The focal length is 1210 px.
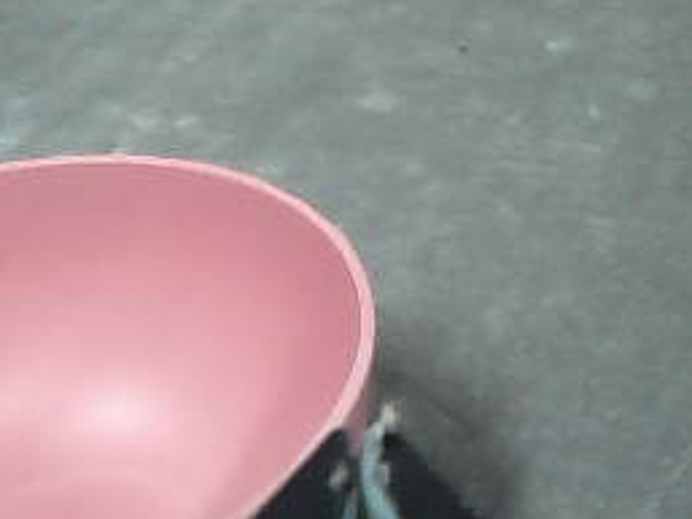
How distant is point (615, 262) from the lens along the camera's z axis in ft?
1.244

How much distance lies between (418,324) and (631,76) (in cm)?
18.1

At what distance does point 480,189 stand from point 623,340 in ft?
0.306

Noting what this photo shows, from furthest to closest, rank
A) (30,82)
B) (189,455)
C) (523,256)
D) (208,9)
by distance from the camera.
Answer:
(208,9)
(30,82)
(523,256)
(189,455)

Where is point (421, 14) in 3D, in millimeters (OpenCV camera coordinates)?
(35, -112, 552)

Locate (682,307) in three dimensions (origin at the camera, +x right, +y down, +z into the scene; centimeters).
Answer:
(9.9, 1.4, 35.7)

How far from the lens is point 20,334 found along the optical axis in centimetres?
29.7

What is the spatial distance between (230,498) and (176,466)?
0.019 m

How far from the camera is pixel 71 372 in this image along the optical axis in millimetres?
299

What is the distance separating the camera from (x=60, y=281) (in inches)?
11.76

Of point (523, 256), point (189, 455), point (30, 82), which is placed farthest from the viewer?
point (30, 82)

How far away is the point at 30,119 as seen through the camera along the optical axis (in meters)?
0.488

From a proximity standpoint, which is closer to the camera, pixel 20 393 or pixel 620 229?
pixel 20 393

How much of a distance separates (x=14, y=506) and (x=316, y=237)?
0.098 metres

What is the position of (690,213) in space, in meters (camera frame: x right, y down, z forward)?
(0.114, -0.015, 0.398)

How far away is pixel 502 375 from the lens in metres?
0.338

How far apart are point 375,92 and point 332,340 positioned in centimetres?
25.4

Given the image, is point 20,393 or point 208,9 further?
point 208,9

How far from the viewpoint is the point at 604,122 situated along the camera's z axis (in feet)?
1.488

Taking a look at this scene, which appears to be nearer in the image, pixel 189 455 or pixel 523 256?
pixel 189 455

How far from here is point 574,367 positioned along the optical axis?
0.339 m

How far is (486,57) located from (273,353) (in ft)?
0.876

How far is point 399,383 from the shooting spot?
0.339 m
